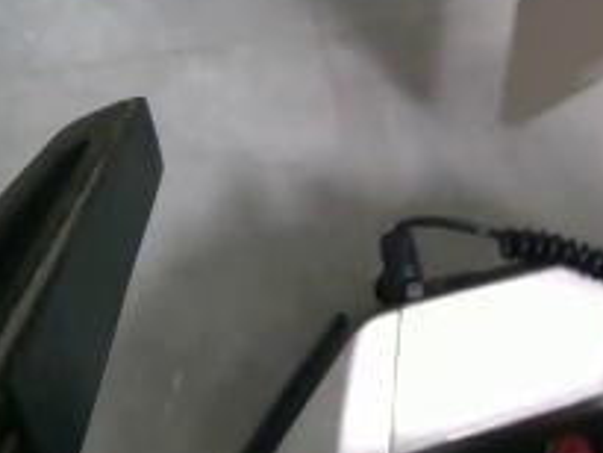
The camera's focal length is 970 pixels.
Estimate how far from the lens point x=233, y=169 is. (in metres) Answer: ~0.827 metres
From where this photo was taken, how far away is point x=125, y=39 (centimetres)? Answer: ~82.4 centimetres
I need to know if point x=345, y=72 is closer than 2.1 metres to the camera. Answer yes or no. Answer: yes
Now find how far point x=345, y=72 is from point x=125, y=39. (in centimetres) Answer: ~18.9 centimetres
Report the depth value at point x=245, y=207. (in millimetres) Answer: ~824 millimetres
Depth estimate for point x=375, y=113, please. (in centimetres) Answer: ~85.1 centimetres
